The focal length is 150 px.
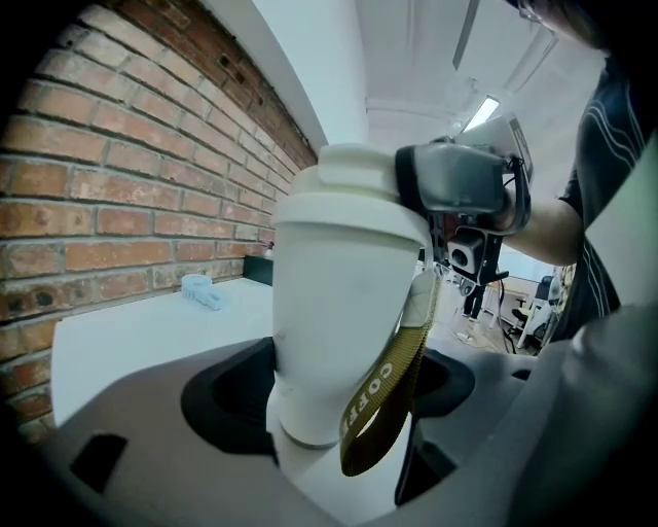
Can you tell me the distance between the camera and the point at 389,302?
2.39 inches

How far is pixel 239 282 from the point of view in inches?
17.31

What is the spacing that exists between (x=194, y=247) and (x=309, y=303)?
1.357 feet

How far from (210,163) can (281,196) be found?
34.9cm

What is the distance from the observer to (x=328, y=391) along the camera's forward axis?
0.230ft

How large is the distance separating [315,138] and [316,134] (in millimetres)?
34

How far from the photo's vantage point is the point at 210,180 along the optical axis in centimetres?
30.9

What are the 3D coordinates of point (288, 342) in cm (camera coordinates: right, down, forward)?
(-2.1, 4.0, 7.1)

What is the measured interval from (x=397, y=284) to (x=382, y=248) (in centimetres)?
1.7

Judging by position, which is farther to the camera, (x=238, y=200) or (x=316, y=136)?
(x=316, y=136)

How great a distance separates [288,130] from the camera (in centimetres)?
53.7

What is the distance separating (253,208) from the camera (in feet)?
1.606

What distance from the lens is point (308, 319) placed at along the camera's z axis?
0.063m

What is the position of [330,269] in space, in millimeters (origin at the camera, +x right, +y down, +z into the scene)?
(0, 2, 57)

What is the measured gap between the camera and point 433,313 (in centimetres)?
6.3

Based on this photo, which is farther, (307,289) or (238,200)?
(238,200)

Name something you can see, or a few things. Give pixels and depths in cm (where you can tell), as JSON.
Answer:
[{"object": "olive strap", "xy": [386, 396]}, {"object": "white bottle", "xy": [339, 310], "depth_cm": 6.0}]

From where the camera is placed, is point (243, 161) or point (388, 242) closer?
point (388, 242)
